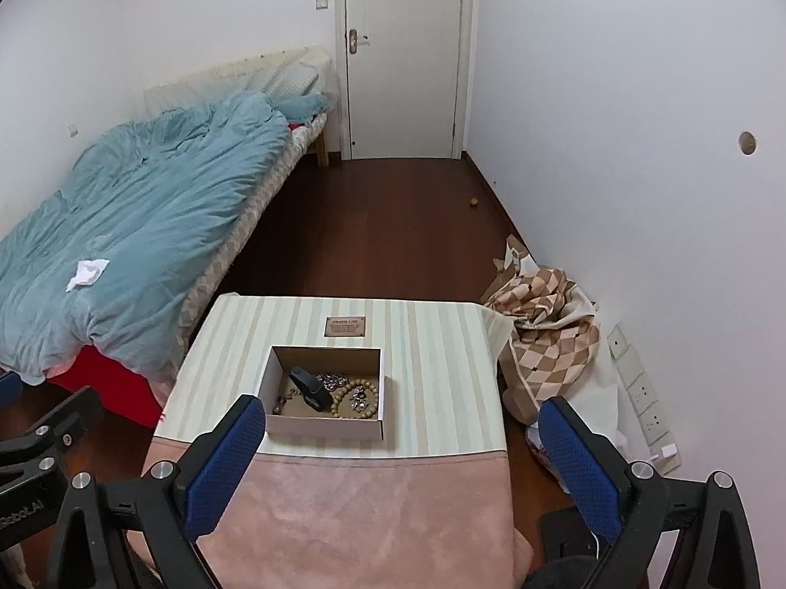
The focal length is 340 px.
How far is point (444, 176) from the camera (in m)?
2.216
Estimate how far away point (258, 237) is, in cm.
164.6
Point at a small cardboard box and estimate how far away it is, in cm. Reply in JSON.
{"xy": [299, 420], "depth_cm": 41.1}
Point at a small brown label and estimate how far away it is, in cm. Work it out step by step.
Position in the image: (338, 327)
Edges: (325, 327), (365, 326)
Size in the image = sqrt((365 - 325)^2 + (327 - 326)^2) = 40 px
Actual size ≈ 7.5 cm
Depth = focal length * actual size / size in the image = 340 * 7.5 / 40 = 63.8 cm
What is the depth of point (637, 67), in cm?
53.3
